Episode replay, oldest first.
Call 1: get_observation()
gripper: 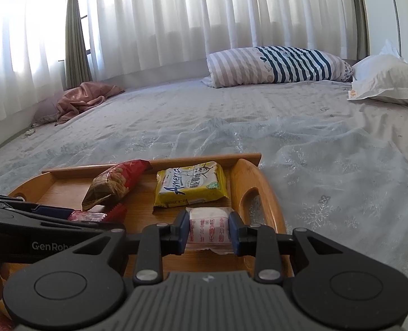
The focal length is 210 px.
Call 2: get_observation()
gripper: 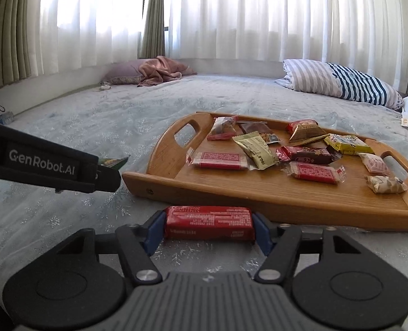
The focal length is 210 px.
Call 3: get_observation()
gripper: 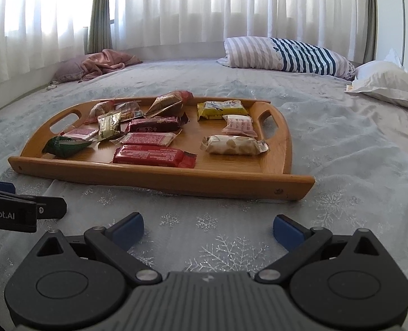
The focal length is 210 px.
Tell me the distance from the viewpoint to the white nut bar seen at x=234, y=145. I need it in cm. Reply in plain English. Relative to the camera, the white nut bar seen at x=234, y=145 sits at a depth of 22.7 cm.
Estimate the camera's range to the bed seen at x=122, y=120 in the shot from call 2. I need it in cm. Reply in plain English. In camera coordinates, the bed seen at x=122, y=120 in the shot from call 2 has a depth of 40.7 cm.
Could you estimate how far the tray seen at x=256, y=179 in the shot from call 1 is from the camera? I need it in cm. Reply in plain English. The picture puts the tray seen at x=256, y=179 in the shot from call 1 at a depth of 19.7 cm.
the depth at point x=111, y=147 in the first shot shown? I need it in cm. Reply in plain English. The camera sees point x=111, y=147 in the first shot shown at a depth of 40.1 cm.
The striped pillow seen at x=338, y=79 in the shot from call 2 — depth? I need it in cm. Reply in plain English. Along the camera's viewing axis, the striped pillow seen at x=338, y=79 in the shot from call 2 is 99.2 cm out.
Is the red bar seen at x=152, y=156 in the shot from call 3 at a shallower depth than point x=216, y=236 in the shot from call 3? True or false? False
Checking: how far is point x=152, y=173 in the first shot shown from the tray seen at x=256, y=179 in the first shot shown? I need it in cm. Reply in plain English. Measured in 3D, the distance from point x=152, y=173 in the first shot shown to the tray seen at x=256, y=179 in the first shot shown is 14.4 cm.
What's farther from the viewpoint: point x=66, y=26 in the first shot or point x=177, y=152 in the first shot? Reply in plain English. Of the two, point x=66, y=26 in the first shot and point x=177, y=152 in the first shot, the farther is point x=66, y=26 in the first shot.
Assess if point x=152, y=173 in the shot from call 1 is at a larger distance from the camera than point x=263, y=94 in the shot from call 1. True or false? False
